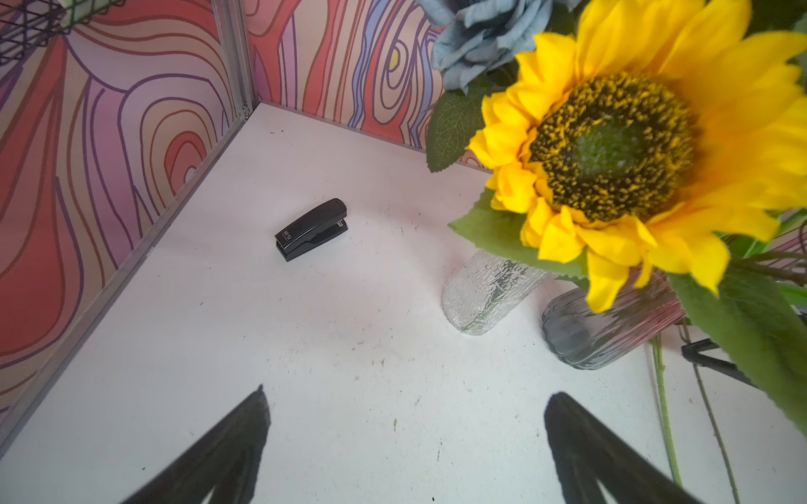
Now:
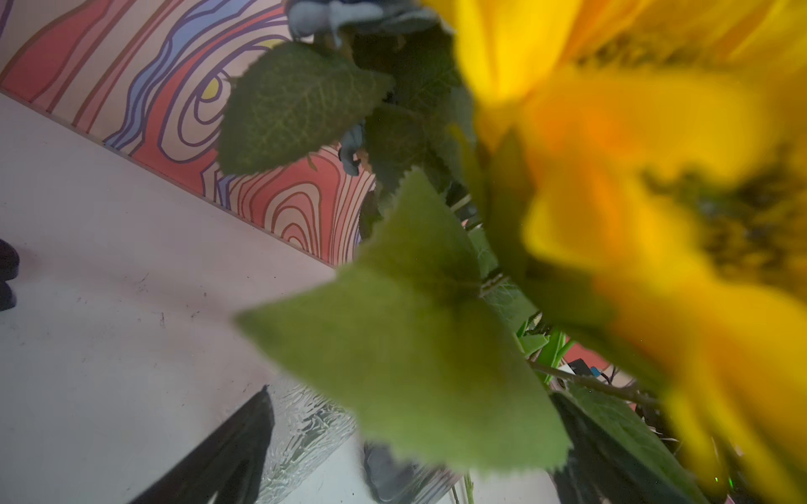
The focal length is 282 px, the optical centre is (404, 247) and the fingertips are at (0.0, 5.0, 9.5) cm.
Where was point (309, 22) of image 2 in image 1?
[452, 84]
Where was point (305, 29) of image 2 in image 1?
[450, 87]
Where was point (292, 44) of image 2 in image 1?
[446, 95]
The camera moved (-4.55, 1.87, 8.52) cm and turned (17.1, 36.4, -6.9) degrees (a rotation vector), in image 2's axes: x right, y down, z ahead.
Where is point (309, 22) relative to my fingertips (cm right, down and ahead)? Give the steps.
Match in image 1: (452, 84)
Lens distortion: small
Corrected for the turn = (452, 84) rotated by (-17.1, -36.4, 6.9) degrees = (281, 172)
Disparity in y = 172 − 22 = 150 px
Pixels from centre = 172 − 247 = -75 px
Depth = (focal length × move down − pixels from centre × move ahead) ÷ disparity = (282 × 1.87 − (-75) × 8.52) ÷ 150 = (527.34 − (-639)) ÷ 150 = 1166.34 ÷ 150 = 7.8 cm
Right of the camera ≈ -2.6 cm
Down from the camera ≈ -5.8 cm
Offset = (right, down, depth) − fingertips = (-2.6, -5.8, 7.8) − (0.0, 5.0, 9.5) = (-2.6, -10.8, -1.7) cm
Is that point where the fingertips would close? no
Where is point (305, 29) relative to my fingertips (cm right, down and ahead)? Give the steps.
Match in image 1: (450, 87)
Lens distortion: small
Corrected for the turn = (450, 87) rotated by (-17.1, -36.4, 6.9) degrees = (279, 173)
Disparity in y = 173 − 29 = 144 px
Pixels from centre = 173 − 247 = -74 px
Depth = (focal length × move down − pixels from centre × move ahead) ÷ disparity = (282 × 1.87 − (-74) × 8.52) ÷ 144 = (527.34 − (-630.48)) ÷ 144 = 1157.82 ÷ 144 = 8.0 cm
Right of the camera ≈ -2.9 cm
Down from the camera ≈ -5.9 cm
Offset = (right, down, depth) − fingertips = (-2.9, -5.9, 8.0) − (0.0, 5.0, 9.5) = (-2.9, -10.9, -1.5) cm
Is that point where the fingertips would close? no
